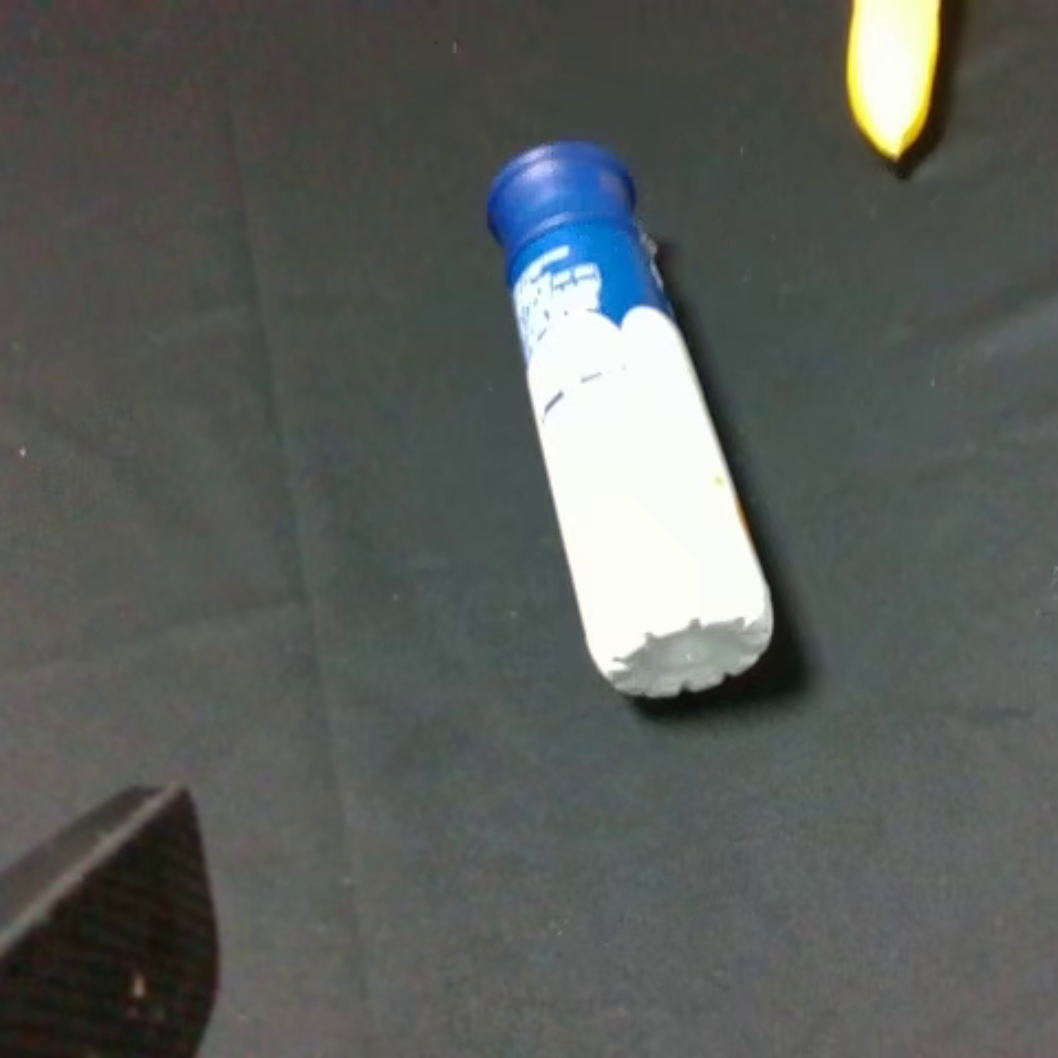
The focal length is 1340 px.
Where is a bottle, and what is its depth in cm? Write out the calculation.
Location: (662, 556)
Opposite edges: (539, 438), (704, 396)
Apparent span = sqrt((704 - 539)**2 + (438 - 396)**2) = 170 px
True span ~ 4.9 cm
Distance = focal length * true span / apparent span = 1340 * 4.9 / 170 = 38.6 cm
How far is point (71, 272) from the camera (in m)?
0.451
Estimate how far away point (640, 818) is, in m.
0.355
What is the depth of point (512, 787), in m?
0.358
